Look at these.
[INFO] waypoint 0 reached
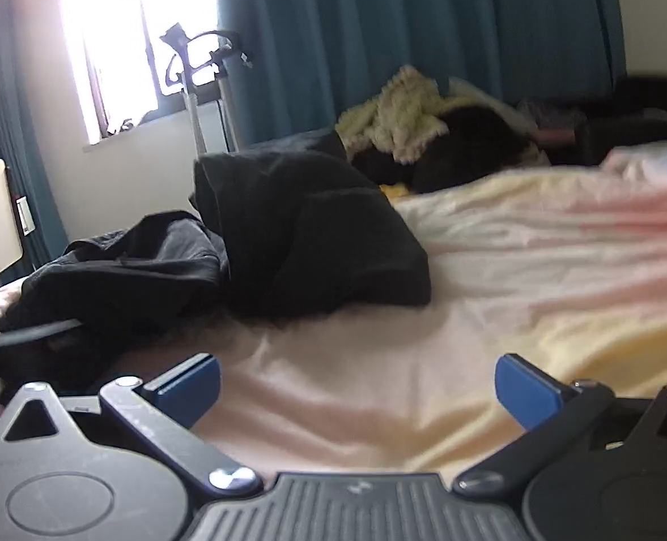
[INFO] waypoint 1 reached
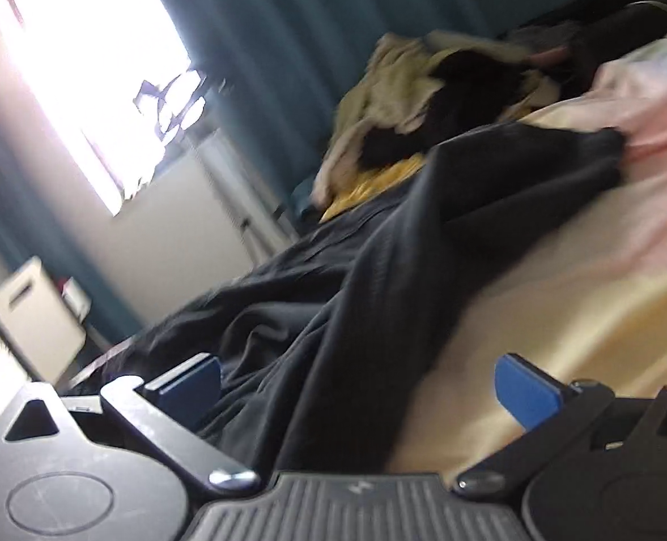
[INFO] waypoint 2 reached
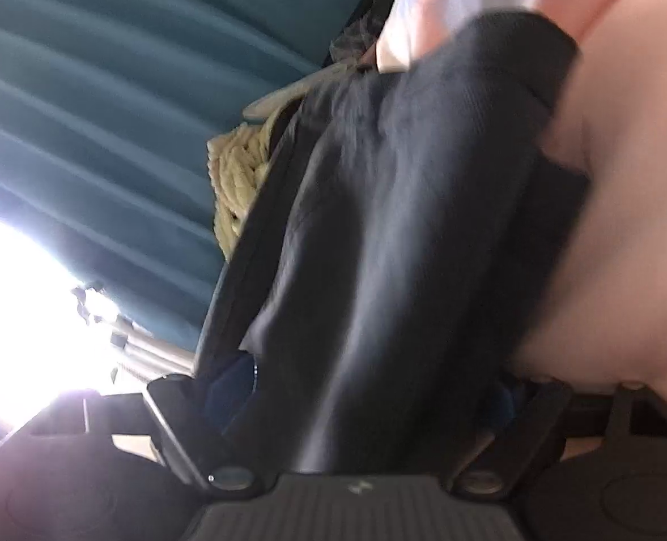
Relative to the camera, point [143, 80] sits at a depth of 117.8 cm.
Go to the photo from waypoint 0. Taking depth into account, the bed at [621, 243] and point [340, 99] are 129.4 cm apart.
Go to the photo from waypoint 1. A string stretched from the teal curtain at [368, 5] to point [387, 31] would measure 12.0 cm.
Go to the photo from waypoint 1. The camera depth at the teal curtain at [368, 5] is 127.8 cm.
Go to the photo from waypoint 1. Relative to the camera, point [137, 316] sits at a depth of 193.0 cm.
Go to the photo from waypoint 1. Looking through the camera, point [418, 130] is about 108.4 cm away.
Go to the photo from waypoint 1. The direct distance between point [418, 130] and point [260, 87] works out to 65.4 cm.
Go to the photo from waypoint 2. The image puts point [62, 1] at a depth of 101.2 cm.
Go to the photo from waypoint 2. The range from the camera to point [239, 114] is 127.2 cm.
